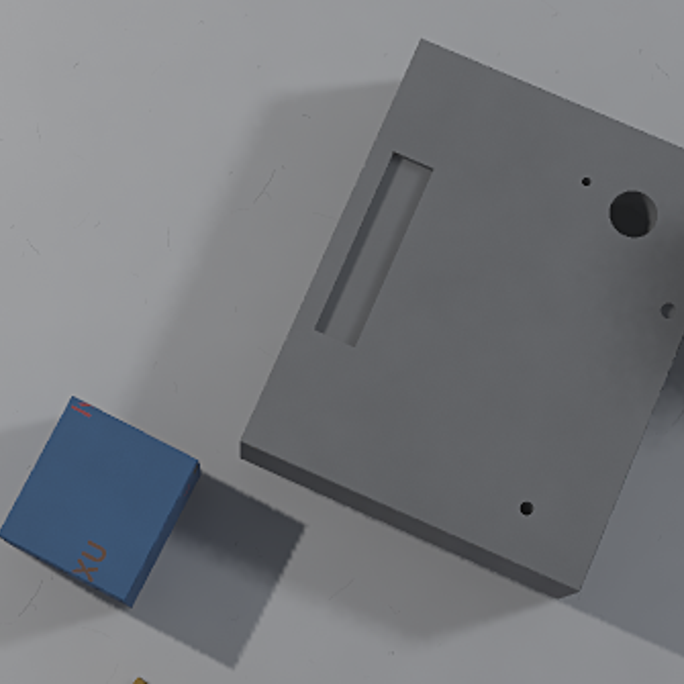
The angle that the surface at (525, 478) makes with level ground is 0 degrees.
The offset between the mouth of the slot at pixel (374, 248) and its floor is 0.4cm.
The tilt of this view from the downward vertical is 11 degrees.
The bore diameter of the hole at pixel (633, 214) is 2.2cm.
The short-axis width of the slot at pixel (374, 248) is 2.0cm.
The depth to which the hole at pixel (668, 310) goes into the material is 0.4cm.
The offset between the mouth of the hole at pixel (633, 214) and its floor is 2.6cm.
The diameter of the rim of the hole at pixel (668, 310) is 0.7cm.
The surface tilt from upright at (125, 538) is 90 degrees.
